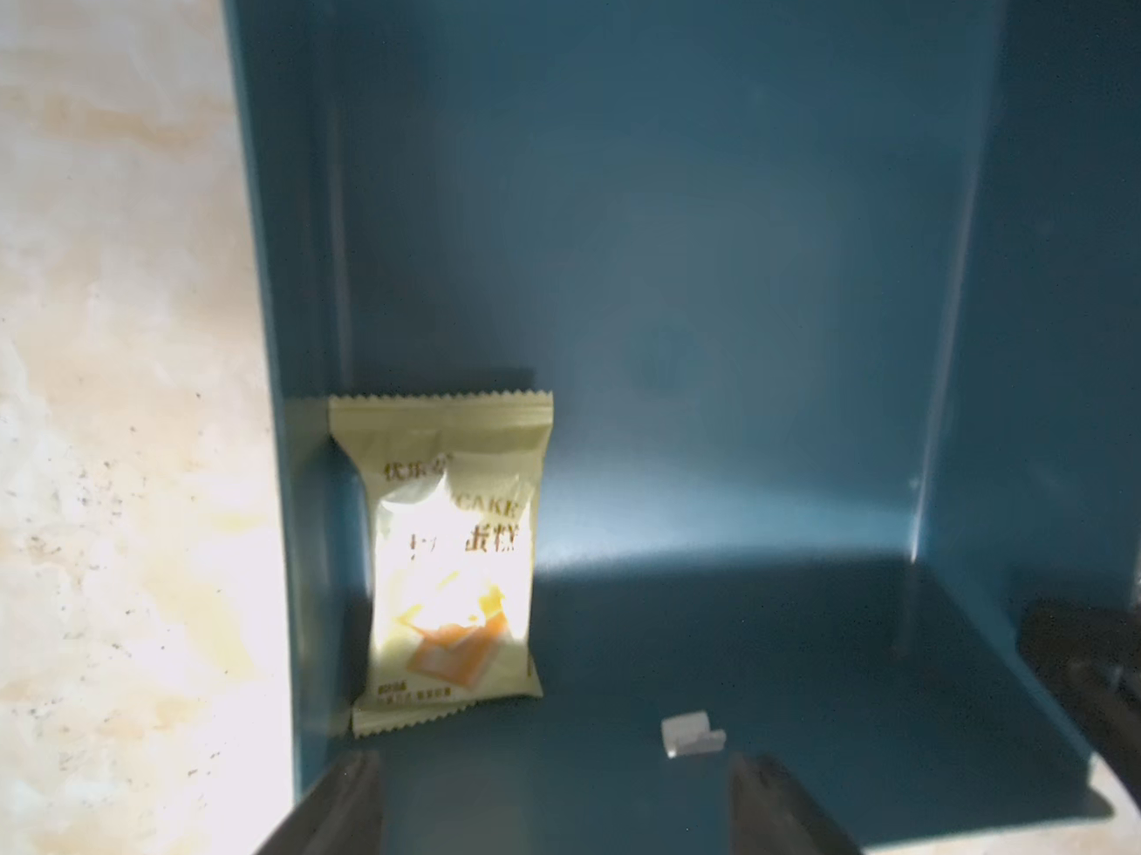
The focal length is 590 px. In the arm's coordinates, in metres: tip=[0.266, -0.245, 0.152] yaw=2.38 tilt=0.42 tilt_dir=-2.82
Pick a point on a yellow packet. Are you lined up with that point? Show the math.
Yellow packet: pixel (446, 458)
Going straight down, the gripper lands at: (469, 568)
Offset right in the picture: about -0.007 m
Offset up in the picture: about 0.033 m
Picture right, in the arm's axes = (cos(yaw), sin(yaw)) = (cos(2.38), sin(2.38)) = (-0.724, 0.690)
Picture up, in the arm's axes = (-sin(yaw), cos(yaw)) = (-0.690, -0.724)
Move = offset right * picture right + offset up * picture up = -0.007 * (-0.724, 0.690) + 0.033 * (-0.690, -0.724) = (-0.018, -0.029) m
New position = tip + move = (0.266, -0.245) + (-0.018, -0.029) = (0.248, -0.274) m
Distance to move = sqrt((-0.018)^2 + (-0.029)^2) = 0.034 m
Lined up (within 0.02 m)? 0.034 >= 0.02, so no
